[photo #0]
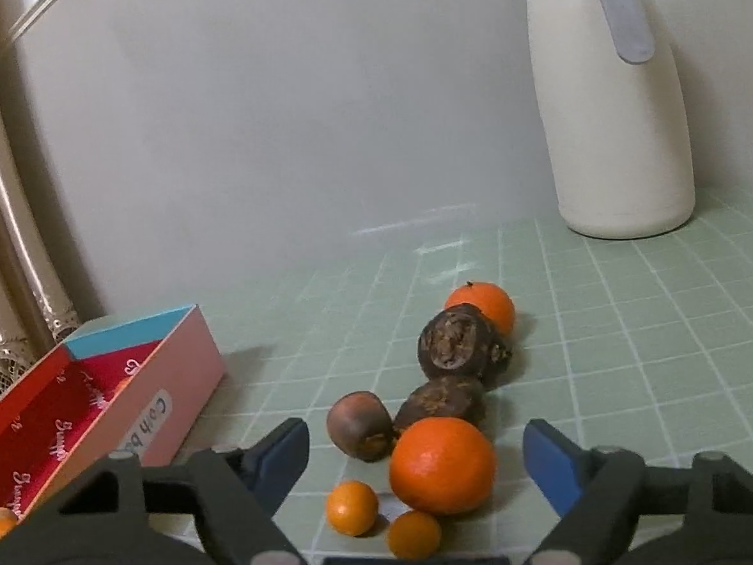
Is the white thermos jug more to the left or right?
right
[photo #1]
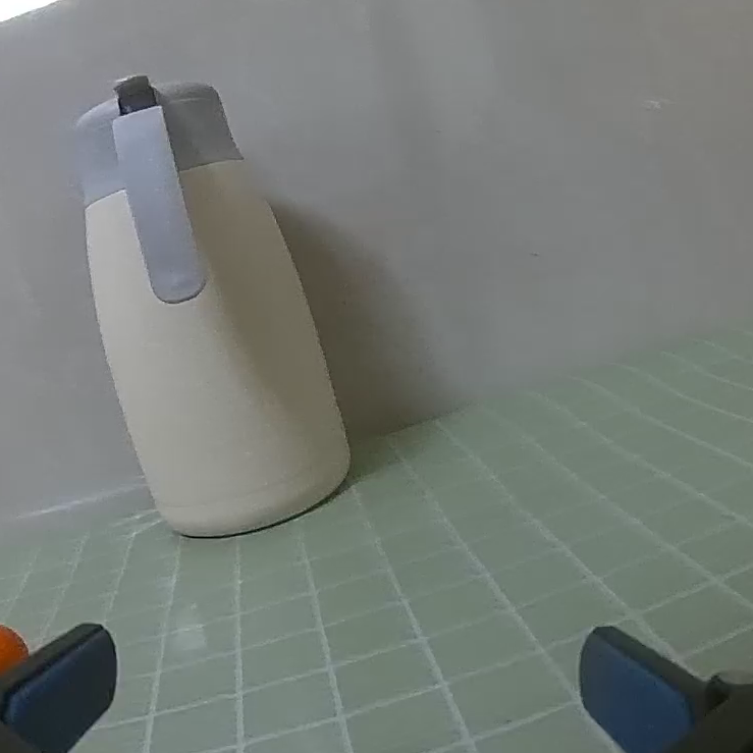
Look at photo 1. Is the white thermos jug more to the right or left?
left
